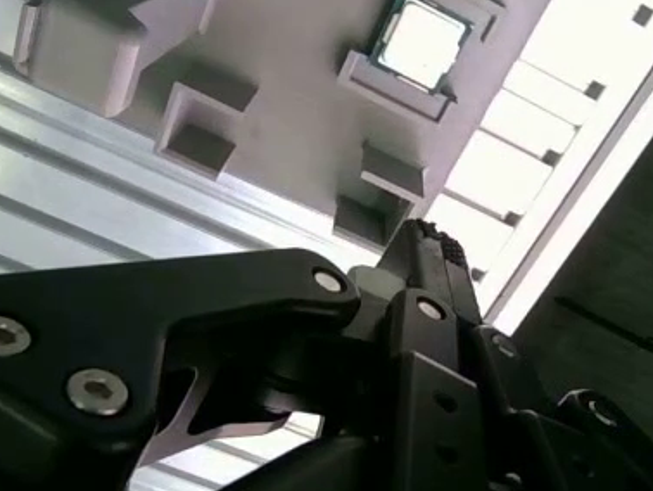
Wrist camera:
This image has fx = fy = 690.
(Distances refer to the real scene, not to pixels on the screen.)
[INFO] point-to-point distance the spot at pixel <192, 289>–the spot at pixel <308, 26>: 26 cm.
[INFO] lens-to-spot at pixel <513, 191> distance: 37 cm.
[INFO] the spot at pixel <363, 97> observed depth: 35 cm.
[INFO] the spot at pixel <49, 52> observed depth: 21 cm.
